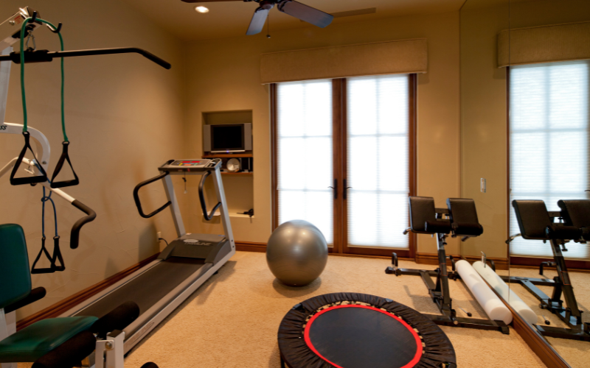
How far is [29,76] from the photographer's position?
8.04 ft

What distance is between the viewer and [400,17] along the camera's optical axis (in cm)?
389

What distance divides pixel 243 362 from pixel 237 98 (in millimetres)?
3516

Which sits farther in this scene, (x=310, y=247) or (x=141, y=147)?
(x=141, y=147)

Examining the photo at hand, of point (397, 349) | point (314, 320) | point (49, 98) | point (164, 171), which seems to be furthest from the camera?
point (164, 171)

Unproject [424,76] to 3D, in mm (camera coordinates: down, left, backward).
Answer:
(-1374, -1657, -3854)

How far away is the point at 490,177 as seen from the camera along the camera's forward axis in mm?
2928

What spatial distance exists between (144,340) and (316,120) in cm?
322

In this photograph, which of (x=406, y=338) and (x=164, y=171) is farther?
(x=164, y=171)

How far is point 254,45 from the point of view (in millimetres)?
4371

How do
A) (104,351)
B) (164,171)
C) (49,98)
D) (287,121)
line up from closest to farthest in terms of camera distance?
(104,351)
(49,98)
(164,171)
(287,121)

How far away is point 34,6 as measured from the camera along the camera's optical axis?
8.03ft

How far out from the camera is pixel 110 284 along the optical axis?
3.20 metres

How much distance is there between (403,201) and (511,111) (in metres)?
1.86

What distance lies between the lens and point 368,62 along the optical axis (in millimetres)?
3938

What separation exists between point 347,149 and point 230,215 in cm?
203

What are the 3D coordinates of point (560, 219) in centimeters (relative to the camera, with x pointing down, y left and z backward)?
(21, -157, -179)

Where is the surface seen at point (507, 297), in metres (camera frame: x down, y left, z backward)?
(0.96, -1.80, -2.54)

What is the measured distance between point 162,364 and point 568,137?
114 inches

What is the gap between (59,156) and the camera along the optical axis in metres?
2.71

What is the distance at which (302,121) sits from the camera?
14.1ft

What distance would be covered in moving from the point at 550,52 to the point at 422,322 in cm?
190
